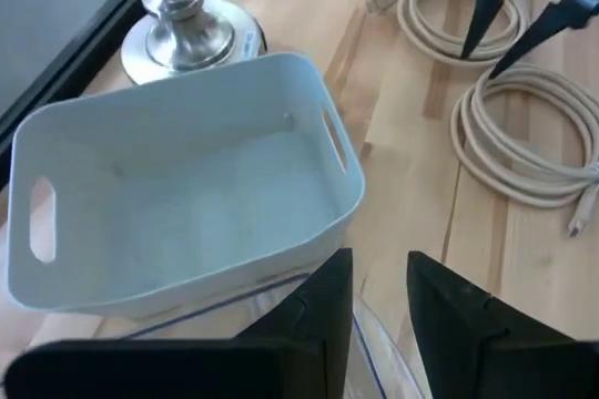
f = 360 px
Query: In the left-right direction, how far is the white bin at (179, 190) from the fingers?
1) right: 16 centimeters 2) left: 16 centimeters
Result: 2)
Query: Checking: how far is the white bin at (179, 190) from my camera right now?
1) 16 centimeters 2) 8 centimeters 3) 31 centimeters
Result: 3)
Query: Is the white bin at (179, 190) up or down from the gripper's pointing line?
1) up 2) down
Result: 2)
